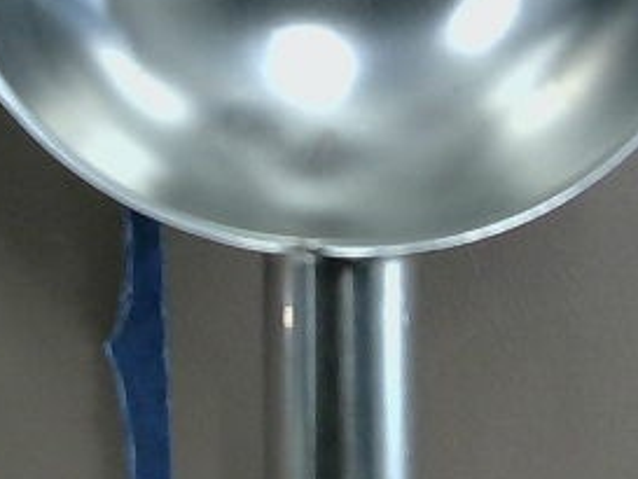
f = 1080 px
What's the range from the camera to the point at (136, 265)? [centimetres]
17.3 cm
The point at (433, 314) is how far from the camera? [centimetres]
17.8 cm
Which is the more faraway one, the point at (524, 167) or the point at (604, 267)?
the point at (604, 267)
